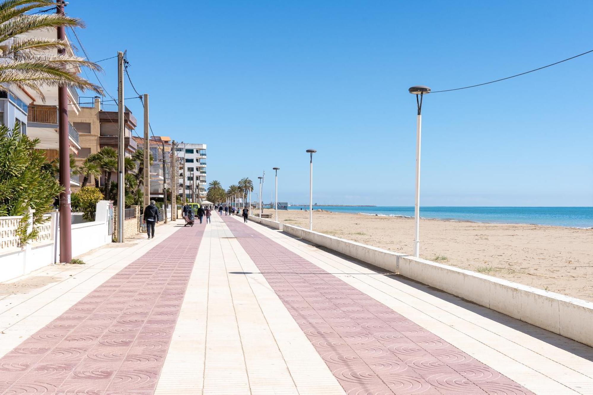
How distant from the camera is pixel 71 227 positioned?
1446 centimetres

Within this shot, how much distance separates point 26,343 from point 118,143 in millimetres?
15550

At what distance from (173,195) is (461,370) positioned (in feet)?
165

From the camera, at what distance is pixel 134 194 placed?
56.4m

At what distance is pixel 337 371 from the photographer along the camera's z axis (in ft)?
16.1

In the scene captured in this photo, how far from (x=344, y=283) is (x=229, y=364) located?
585cm

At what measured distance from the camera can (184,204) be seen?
218ft

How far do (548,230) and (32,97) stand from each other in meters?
41.3

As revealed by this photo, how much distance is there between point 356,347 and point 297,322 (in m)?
1.41

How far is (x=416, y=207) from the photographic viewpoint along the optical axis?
11.6m

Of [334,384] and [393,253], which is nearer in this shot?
[334,384]

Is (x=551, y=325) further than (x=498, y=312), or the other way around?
(x=498, y=312)

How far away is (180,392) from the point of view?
4312 mm

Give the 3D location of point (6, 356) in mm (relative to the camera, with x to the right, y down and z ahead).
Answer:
(-2989, 1638, 5266)

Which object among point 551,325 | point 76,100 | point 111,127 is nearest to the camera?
point 551,325

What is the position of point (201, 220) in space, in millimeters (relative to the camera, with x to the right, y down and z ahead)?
(-8521, 2107, 45969)

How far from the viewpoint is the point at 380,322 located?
704 cm

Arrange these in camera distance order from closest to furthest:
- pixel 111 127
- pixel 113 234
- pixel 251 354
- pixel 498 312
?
pixel 251 354, pixel 498 312, pixel 113 234, pixel 111 127

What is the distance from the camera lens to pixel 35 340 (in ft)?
19.3

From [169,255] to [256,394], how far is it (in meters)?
12.6

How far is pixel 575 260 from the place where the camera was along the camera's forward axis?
18859 millimetres

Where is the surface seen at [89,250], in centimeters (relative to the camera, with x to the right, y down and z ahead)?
(-701, 180, 1727)
